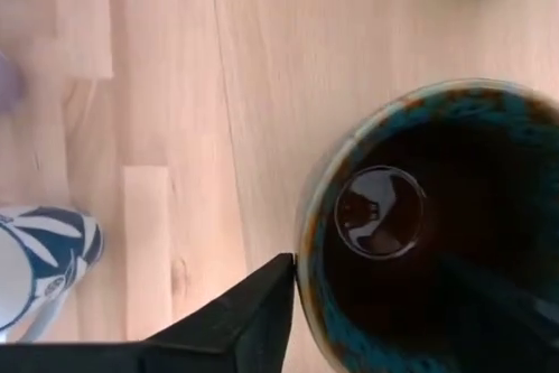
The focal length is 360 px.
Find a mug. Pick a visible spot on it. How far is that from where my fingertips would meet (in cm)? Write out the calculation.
Where the fingertips would meet: at (368, 266), depth: about 10.9 cm
Mug: at (40, 242), depth: about 25.3 cm
Ahead = object depth - fingertip depth = 25.3 - 10.9 = 14.4 cm
Right of the fingertips: about -21.7 cm
Down from the fingertips: about 0.8 cm
Total distance = sqrt(ahead^2 + right^2 + down^2) = sqrt(14.4^2 + (-21.7)^2 + 0.8^2) = 26.1 cm
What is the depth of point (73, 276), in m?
0.290
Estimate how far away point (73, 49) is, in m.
0.322
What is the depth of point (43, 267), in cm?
25.0
